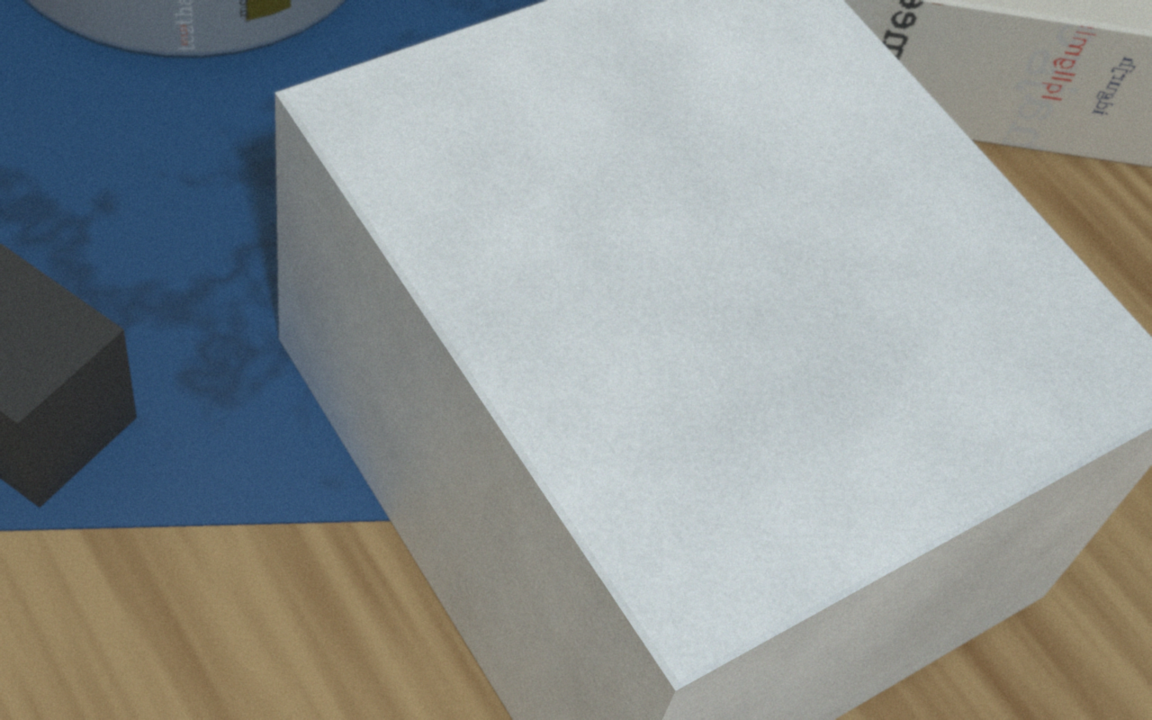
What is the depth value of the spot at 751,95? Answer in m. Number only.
0.272

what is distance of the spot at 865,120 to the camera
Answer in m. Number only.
0.273

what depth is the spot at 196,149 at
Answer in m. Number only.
0.339

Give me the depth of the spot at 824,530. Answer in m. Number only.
0.228

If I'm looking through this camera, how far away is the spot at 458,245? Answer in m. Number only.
0.247

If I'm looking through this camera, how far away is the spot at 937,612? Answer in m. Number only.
0.264

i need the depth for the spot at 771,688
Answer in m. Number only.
0.241

